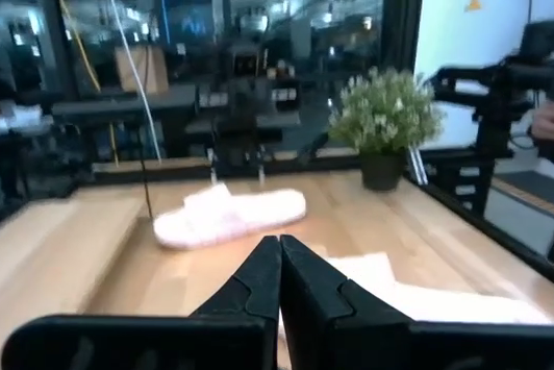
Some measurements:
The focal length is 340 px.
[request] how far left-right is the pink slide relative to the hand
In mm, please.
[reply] 55 millimetres to the left, more or less.
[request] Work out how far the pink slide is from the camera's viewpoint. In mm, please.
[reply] It's 524 millimetres away.
